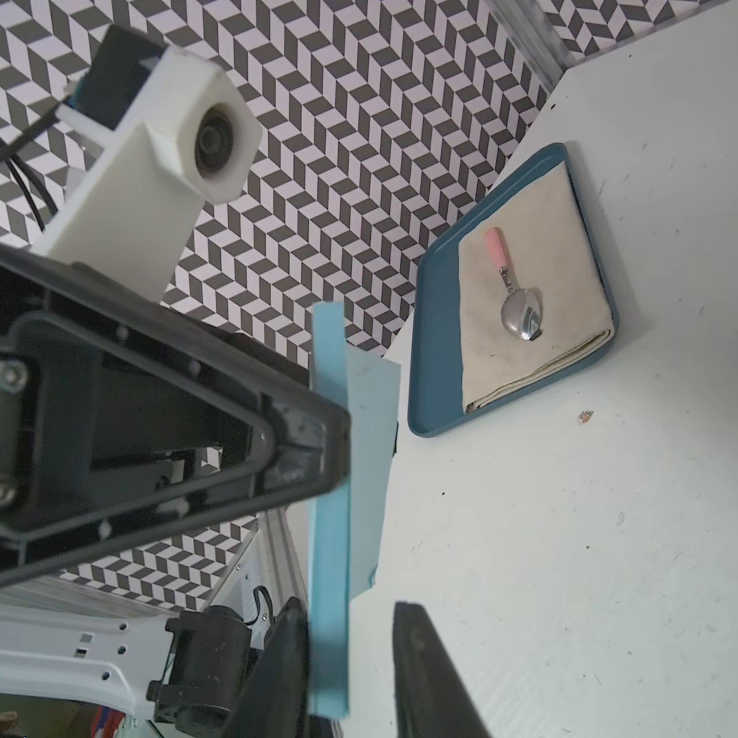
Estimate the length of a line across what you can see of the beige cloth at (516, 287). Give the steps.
Physical size ≈ 13.4 cm
Opposite edges: (460, 305), (595, 263)
Size in pixels = √((595 − 460)² + (305 − 263)²) = 141 px
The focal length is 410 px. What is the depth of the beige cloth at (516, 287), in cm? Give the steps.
Distance = focal length × physical size ÷ size in pixels = 410 × 13.4 ÷ 141 = 39.0 cm
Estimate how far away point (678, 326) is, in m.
0.28
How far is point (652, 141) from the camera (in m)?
0.36
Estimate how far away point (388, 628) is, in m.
0.35
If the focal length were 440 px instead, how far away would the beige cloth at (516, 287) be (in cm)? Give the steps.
Distance = focal length × physical size ÷ size in pixels = 440 × 13.4 ÷ 141 = 41.8 cm
